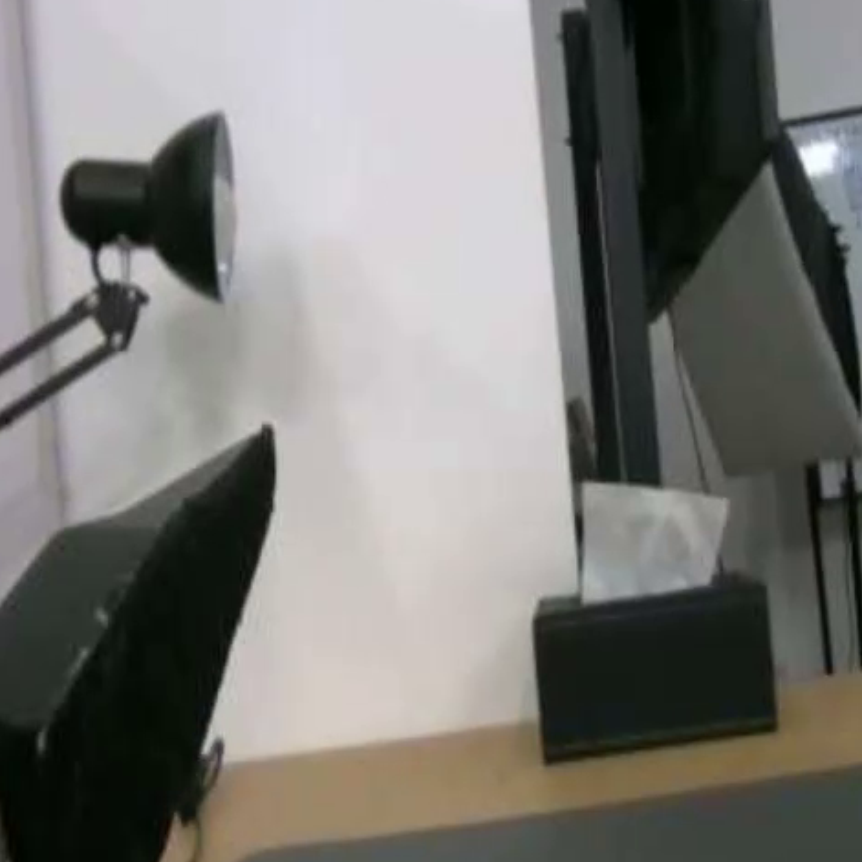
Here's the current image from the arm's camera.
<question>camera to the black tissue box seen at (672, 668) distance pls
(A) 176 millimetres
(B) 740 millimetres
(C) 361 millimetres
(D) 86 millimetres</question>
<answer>B</answer>
